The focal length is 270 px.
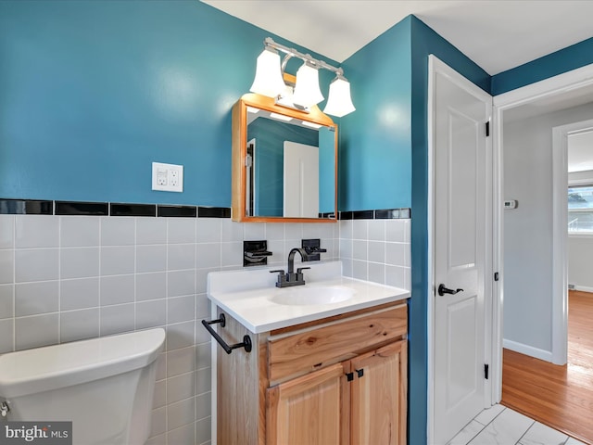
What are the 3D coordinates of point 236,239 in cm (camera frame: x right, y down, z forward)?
(-31, 9, 140)

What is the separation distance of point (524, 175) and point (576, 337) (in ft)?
5.94

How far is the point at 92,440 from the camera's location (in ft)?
2.89

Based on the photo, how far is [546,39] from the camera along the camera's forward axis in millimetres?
1578

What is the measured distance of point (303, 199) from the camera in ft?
5.23

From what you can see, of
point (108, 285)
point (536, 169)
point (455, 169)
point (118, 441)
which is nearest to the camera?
point (118, 441)

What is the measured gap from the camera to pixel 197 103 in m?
1.30

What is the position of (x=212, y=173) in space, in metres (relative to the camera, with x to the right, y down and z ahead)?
(-0.41, -0.24, 1.34)

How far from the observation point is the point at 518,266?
2.59 metres

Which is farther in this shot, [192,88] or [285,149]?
[285,149]

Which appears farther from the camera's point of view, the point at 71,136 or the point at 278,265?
the point at 278,265

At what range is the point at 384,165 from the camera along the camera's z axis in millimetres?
1494

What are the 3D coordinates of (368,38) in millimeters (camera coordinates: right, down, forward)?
(412, -1056, 1565)

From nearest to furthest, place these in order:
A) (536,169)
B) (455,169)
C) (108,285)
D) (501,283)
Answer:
(108,285), (455,169), (501,283), (536,169)

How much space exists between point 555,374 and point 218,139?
10.0 ft

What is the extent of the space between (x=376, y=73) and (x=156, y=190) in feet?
4.37

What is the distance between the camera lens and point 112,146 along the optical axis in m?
1.11

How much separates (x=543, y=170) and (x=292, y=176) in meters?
2.41

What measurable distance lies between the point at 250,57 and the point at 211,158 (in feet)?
1.97

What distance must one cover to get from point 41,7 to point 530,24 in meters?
2.26

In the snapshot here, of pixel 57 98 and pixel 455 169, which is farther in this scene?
pixel 455 169

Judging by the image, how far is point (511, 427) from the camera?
63.6 inches

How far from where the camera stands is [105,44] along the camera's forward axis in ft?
3.62
